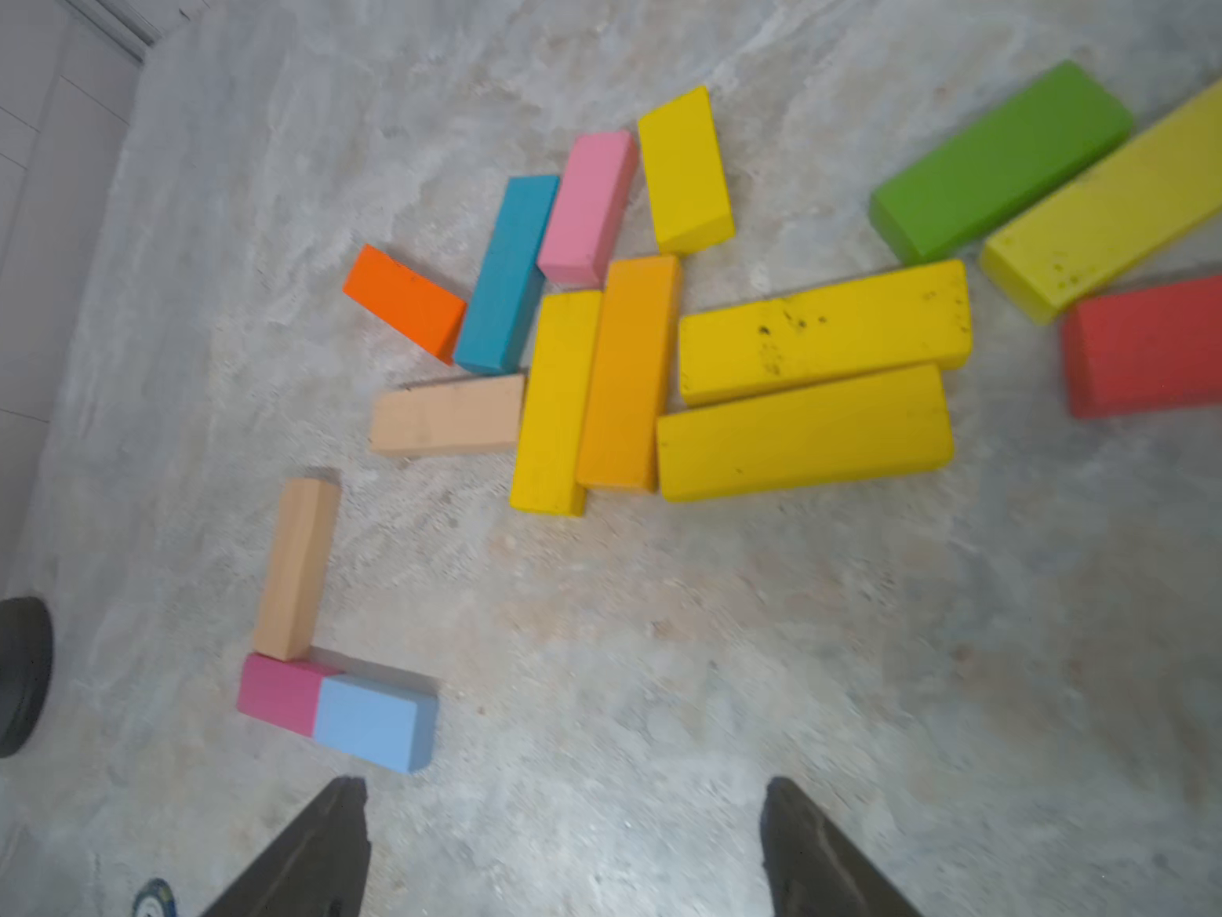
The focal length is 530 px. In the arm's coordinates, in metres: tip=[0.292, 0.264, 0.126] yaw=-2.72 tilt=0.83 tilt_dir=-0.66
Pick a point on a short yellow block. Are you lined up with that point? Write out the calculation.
Short yellow block: pixel (687, 167)
Spot straight below the gripper: (702, 721)
Gap right in the image ≈ 0.010 m (measured parallel to the ground, though from here the point appears left of the landing spot)
Gap up in the image ≈ 0.204 m
Image right, in the arm's axes = (cos(yaw), sin(yaw)) = (cos(-2.72), sin(-2.72)) = (-0.912, -0.409)
Image up, in the arm's axes = (-sin(yaw), cos(yaw)) = (0.409, -0.912)
Move = gap right × image right + gap up × image up = 0.010 × (-0.912, -0.409) + 0.204 × (0.409, -0.912) = (0.074, -0.190) m
Target = tip + move = (0.292, 0.264) + (0.074, -0.190) = (0.366, 0.074) m
Distance to move = √(0.074² + (-0.190)²) = 0.204 m
Lined up (within 0.02 m)? 0.204 ≥ 0.02, so no
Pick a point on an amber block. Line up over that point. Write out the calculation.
Amber block: pixel (631, 369)
Spot straight below the gripper: (702, 721)
Gap right in the image ≈ -0.016 m
Gap up in the image ≈ 0.125 m
Image right, in the arm's axes = (cos(yaw), sin(yaw)) = (cos(-2.72), sin(-2.72)) = (-0.912, -0.409)
Image up, in the arm's axes = (-sin(yaw), cos(yaw)) = (0.409, -0.912)
Move = gap right × image right + gap up × image up = -0.016 × (-0.912, -0.409) + 0.125 × (0.409, -0.912) = (0.066, -0.107) m
Target = tip + move = (0.292, 0.264) + (0.066, -0.107) = (0.358, 0.157) m
Distance to move = √(0.066² + (-0.107)²) = 0.126 m
Lined up before the move (within 0.02 m)? 0.126 ≥ 0.02, so no
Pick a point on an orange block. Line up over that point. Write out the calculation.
Orange block: pixel (407, 301)
Spot straight below the gripper: (702, 721)
Gap right in the image ≈ -0.139 m
Gap up in the image ≈ 0.187 m
Image right, in the arm's axes = (cos(yaw), sin(yaw)) = (cos(-2.72), sin(-2.72)) = (-0.912, -0.409)
Image up, in the arm's axes = (-sin(yaw), cos(yaw)) = (0.409, -0.912)
Move = gap right × image right + gap up × image up = -0.139 × (-0.912, -0.409) + 0.187 × (0.409, -0.912) = (0.203, -0.114) m
Target = tip + move = (0.292, 0.264) + (0.203, -0.114) = (0.495, 0.150) m
Distance to move = √(0.203² + (-0.114)²) = 0.233 m
Lined up before the move (within 0.02 m)? 0.233 ≥ 0.02, so no
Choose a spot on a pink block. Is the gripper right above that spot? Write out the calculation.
Pink block: pixel (589, 202)
Spot straight below the gripper: (702, 721)
Gap right in the image ≈ -0.033 m
Gap up in the image ≈ 0.205 m
Image right, in the arm's axes = (cos(yaw), sin(yaw)) = (cos(-2.72), sin(-2.72)) = (-0.912, -0.409)
Image up, in the arm's axes = (-sin(yaw), cos(yaw)) = (0.409, -0.912)
Move = gap right × image right + gap up × image up = -0.033 × (-0.912, -0.409) + 0.205 × (0.409, -0.912) = (0.114, -0.173) m
Target = tip + move = (0.292, 0.264) + (0.114, -0.173) = (0.406, 0.091) m
Distance to move = √(0.114² + (-0.173)²) = 0.207 m
Lined up (within 0.02 m)? 0.207 ≥ 0.02, so no
